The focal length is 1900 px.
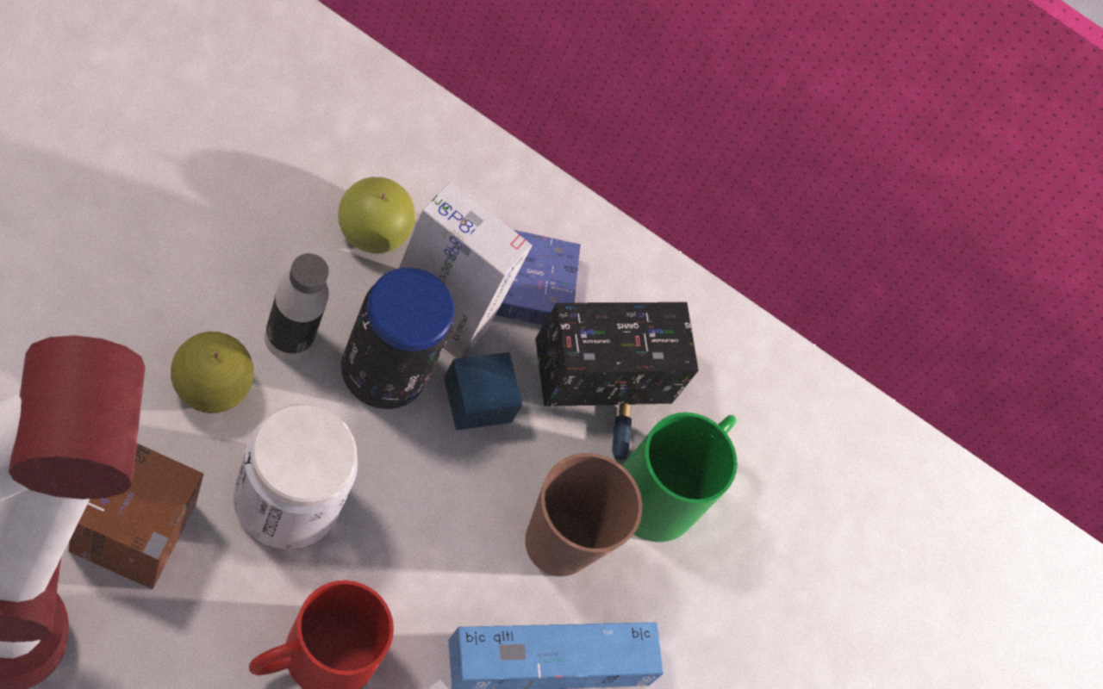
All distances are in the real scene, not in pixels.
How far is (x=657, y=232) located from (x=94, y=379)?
111.0cm

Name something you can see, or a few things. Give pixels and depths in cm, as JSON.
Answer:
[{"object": "jar", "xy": [295, 476], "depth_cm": 146.2}]

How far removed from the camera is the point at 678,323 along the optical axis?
1646mm

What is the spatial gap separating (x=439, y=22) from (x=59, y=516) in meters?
0.99

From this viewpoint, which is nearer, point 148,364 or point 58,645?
point 58,645

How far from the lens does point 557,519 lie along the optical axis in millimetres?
1622

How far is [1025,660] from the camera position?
66.31 inches

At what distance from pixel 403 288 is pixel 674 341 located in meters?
0.25

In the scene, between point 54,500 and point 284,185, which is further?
point 284,185

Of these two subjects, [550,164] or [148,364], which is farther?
[550,164]

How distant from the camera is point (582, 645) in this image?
1542 mm

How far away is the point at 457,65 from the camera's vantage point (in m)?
2.05

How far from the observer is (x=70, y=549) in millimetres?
1503

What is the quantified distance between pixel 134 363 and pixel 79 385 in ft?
0.13

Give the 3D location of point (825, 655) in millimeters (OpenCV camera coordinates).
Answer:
(237, 269, 1638)

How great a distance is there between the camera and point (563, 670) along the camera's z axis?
1529 mm

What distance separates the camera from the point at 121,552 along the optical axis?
1462 mm

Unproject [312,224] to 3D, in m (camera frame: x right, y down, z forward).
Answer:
(-0.212, -0.107, 1.683)
